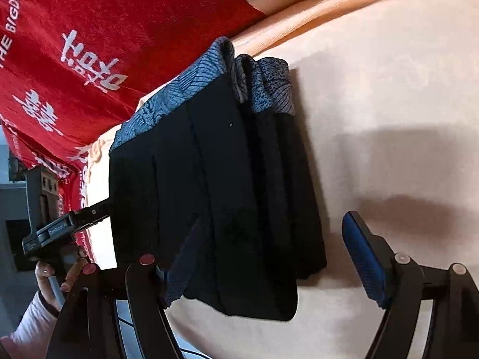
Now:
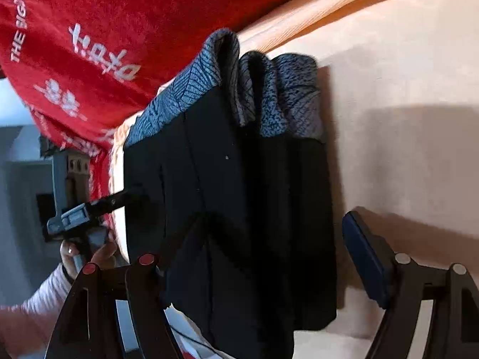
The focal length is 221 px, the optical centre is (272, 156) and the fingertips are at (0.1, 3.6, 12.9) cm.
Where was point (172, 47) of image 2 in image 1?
[162, 58]
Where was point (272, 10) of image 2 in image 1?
[250, 27]
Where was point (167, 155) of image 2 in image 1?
[166, 143]
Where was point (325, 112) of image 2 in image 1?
[296, 101]
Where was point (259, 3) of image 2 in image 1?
[240, 21]
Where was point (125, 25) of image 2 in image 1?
[122, 33]
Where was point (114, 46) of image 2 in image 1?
[107, 55]
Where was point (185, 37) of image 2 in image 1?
[176, 49]
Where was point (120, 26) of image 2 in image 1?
[117, 35]
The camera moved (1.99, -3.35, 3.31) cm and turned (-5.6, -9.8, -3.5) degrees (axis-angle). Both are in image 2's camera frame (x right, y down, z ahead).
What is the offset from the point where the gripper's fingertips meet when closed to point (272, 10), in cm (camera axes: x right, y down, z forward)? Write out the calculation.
In image 1: (250, 27)
Lens distortion: too large to triangulate
Depth ≈ 16.3 cm
Right of the camera ≈ 0.0 cm
Down from the camera ≈ -12.9 cm
Offset = (right, down, depth) - fingertips = (0.0, -12.9, 16.3) - (0.1, 3.6, 12.9) = (-0.1, -16.5, 3.4) cm
Between the fingers? no
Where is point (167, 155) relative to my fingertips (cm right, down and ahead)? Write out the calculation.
In image 1: (166, 143)
Lens distortion: small
Without the rotation = (166, 143) rotated by (5.6, 9.8, 3.5) degrees = (210, 118)
Parallax in x = 210 - 167 = 43 px
Pixels from centre = 210 - 272 = -62 px
Depth = (focal length * move right - pixels from centre * move ahead) / parallax = (221 * 1.99 - (-62) * 3.31) / 43 = (439.79 - (-205.22)) / 43 = 645.01 / 43 = 15.0 cm
Right of the camera ≈ -7.8 cm
Down from the camera ≈ -0.1 cm
Offset = (right, down, depth) - fingertips = (-7.8, -0.1, 15.0) - (0.1, 3.6, 12.9) = (-7.9, -3.7, 2.1) cm
Between the fingers? no
